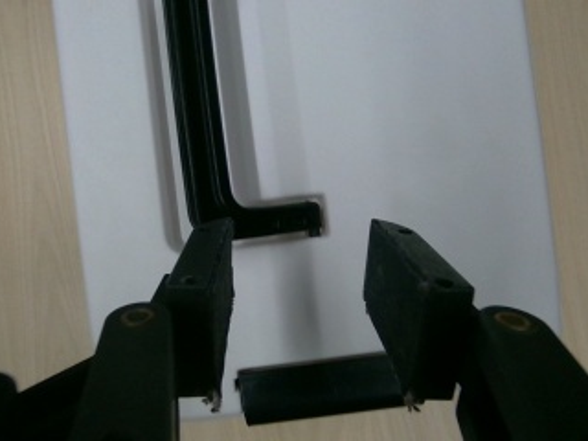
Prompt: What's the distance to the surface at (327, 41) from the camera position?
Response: About 146 millimeters from the camera.

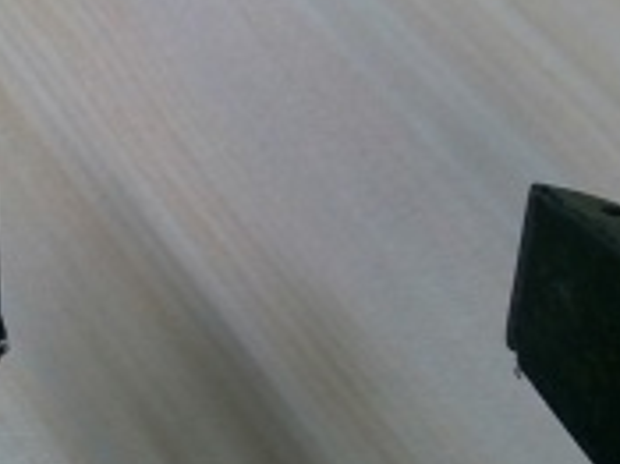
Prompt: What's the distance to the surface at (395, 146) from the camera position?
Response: About 150 millimeters from the camera.

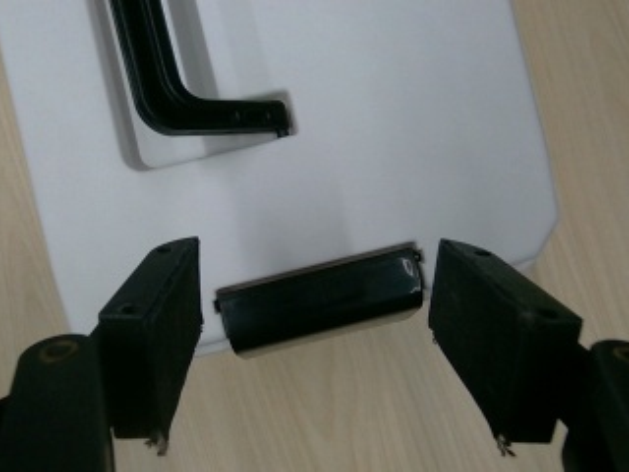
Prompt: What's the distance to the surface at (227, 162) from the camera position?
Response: About 141 millimeters from the camera.

